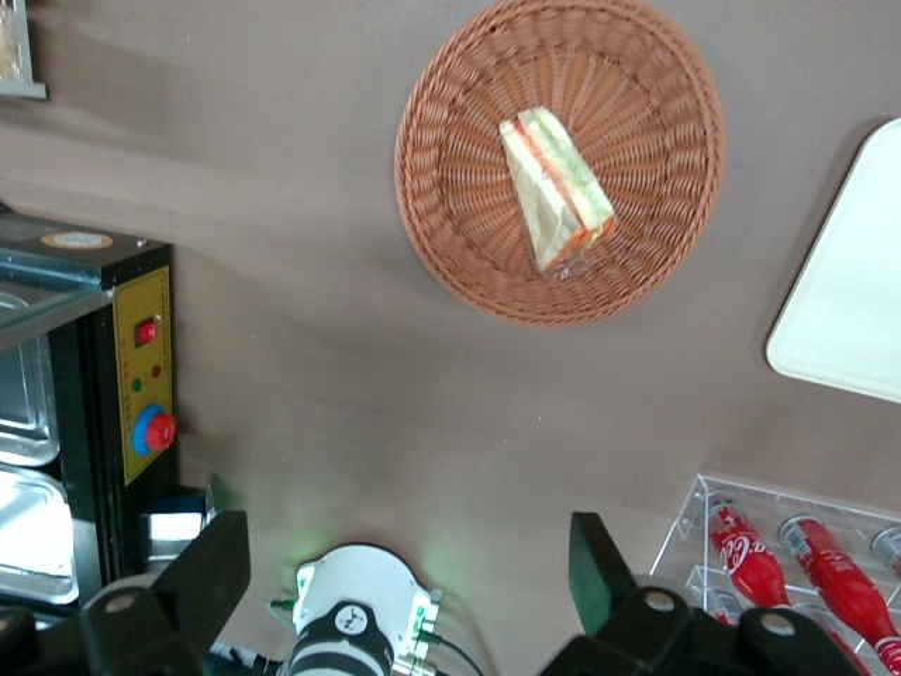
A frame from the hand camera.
In the gripper's frame, the reddish-brown wicker basket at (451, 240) sits relative to its pointing line, up or down, at 9.2 cm up.
The off-center distance of the sandwich from the gripper centerline is 9.7 cm to the right.
Relative to my fingers, the reddish-brown wicker basket is on my right.
